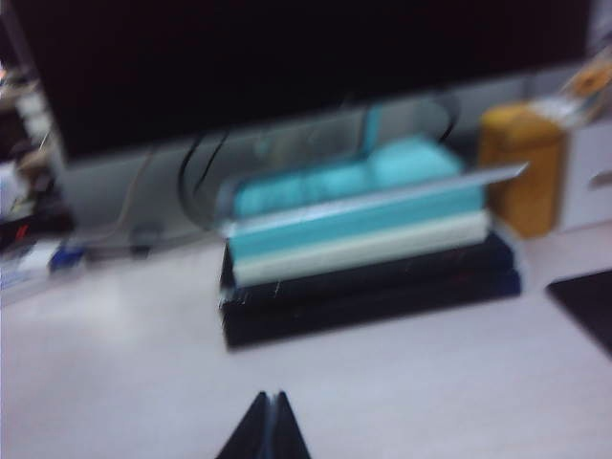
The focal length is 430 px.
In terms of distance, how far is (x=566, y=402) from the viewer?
1.040ft

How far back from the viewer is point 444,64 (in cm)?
43.8

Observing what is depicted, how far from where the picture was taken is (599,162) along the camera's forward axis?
0.477m

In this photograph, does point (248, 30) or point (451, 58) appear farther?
point (451, 58)

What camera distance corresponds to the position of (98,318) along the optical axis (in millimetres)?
506

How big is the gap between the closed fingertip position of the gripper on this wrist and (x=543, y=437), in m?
0.281

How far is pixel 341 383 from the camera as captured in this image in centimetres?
36.4

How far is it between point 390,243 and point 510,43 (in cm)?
23.6

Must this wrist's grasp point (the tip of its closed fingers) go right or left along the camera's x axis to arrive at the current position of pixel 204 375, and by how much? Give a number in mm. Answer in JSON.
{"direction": "left", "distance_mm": 89}

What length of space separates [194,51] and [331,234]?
0.686 ft

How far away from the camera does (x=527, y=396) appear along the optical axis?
12.85 inches

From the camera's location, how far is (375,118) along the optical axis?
1.676 feet

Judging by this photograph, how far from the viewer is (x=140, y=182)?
0.620 meters

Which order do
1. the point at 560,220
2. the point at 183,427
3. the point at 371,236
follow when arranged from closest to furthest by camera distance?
the point at 183,427
the point at 371,236
the point at 560,220

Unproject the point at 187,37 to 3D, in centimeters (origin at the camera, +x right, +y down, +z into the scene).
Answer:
(-10.8, -16.7, 38.3)

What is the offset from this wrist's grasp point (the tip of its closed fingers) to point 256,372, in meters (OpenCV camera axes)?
(-0.040, 0.092, 0.295)

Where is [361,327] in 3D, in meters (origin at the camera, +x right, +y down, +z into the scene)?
(0.049, 0.097, 0.422)

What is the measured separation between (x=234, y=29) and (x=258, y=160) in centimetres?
24.4

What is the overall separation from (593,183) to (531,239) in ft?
0.293

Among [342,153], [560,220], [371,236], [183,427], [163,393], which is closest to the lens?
[183,427]

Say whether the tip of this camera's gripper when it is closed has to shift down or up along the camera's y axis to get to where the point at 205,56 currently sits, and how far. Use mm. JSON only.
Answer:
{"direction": "up", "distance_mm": 191}

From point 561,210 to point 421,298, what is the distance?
0.218 meters

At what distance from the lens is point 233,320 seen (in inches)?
16.25

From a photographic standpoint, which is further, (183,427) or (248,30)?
(248,30)

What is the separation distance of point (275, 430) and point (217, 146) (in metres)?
0.552

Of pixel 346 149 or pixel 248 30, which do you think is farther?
pixel 346 149

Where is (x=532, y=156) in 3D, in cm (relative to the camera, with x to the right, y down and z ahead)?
(23.5, -7.6, 46.6)
